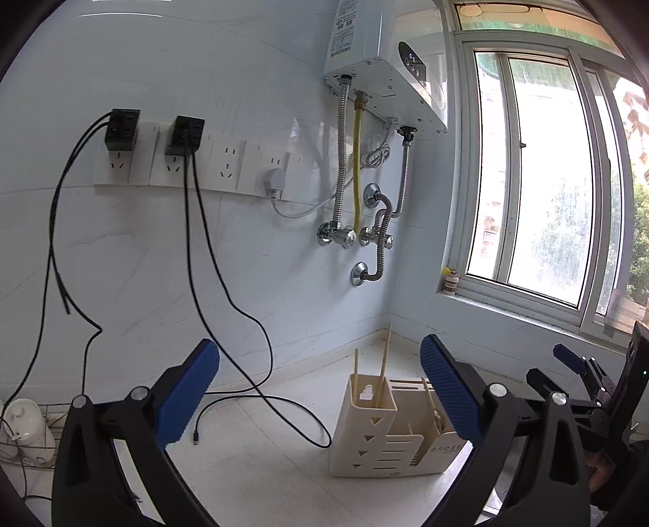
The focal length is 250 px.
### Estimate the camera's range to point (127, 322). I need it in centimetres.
It's about 29.0 cm away.

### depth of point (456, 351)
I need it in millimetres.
Around 664 mm.

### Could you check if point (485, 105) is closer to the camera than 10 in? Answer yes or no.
No

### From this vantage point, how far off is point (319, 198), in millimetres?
Around 493 mm.

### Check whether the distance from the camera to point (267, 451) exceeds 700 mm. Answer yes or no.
No

